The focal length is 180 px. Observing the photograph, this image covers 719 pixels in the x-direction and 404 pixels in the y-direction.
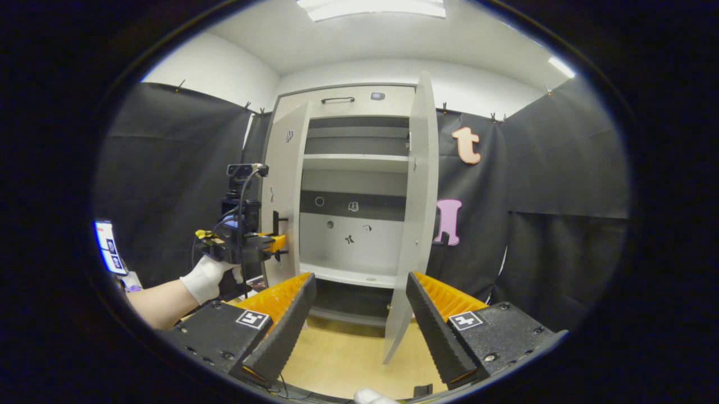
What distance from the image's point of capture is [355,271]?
359 millimetres

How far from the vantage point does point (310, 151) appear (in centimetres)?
43.5

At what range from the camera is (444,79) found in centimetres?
53.9

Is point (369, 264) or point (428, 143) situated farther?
point (369, 264)

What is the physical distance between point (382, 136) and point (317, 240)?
0.338 meters

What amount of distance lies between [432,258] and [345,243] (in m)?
0.271

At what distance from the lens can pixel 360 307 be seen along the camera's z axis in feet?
1.143

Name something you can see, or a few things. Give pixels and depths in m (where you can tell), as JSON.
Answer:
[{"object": "top drawer handle", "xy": [337, 99], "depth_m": 0.273}, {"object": "wooden floor", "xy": [348, 358]}]

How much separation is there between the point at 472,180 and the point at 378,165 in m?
0.344

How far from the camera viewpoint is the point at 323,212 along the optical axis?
17.87 inches

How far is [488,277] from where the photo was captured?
0.453 metres

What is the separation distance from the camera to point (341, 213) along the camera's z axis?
0.451 m

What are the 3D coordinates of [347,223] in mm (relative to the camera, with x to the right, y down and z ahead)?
(-32, 49, 451)

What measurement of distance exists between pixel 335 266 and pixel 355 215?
0.152 m

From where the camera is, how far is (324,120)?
29.1 cm

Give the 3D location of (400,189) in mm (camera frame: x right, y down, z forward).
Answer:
(95, -45, 423)

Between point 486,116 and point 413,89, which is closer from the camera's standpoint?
point 413,89

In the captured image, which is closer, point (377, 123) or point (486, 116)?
point (377, 123)
